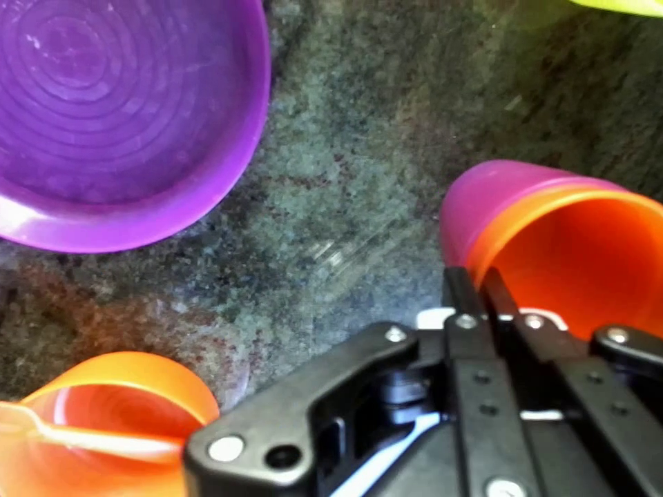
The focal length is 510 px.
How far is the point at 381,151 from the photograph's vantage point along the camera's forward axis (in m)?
0.270

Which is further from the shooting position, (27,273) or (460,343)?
(27,273)

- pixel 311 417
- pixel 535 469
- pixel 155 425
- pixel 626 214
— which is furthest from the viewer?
pixel 155 425

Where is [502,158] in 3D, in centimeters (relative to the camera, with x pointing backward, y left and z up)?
(-27.2, -9.4, 5.0)

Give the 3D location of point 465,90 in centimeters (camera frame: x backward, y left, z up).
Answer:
(-25.8, -7.0, 8.2)

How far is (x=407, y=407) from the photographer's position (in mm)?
122

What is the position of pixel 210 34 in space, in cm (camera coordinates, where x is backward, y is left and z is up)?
(-24.5, 5.6, 10.1)

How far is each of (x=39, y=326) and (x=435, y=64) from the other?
0.862 feet

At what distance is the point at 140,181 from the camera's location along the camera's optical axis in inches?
10.69

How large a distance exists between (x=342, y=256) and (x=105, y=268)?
0.131 m

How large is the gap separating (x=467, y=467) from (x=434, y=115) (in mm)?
220

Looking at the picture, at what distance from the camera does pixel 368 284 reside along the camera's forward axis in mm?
299

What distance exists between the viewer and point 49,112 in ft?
0.844

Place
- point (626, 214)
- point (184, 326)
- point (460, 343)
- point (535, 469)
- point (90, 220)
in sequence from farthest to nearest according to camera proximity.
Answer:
1. point (184, 326)
2. point (90, 220)
3. point (626, 214)
4. point (460, 343)
5. point (535, 469)

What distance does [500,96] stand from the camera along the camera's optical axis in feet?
0.852

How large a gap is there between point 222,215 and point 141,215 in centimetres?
4.1

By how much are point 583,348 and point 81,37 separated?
9.75 inches

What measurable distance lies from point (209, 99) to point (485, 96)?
140 millimetres

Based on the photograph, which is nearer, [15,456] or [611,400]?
[611,400]

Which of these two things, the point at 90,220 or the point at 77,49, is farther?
the point at 90,220

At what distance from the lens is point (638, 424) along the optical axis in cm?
8.0

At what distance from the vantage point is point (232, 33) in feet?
0.801

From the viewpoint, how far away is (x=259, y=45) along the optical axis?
0.234 m
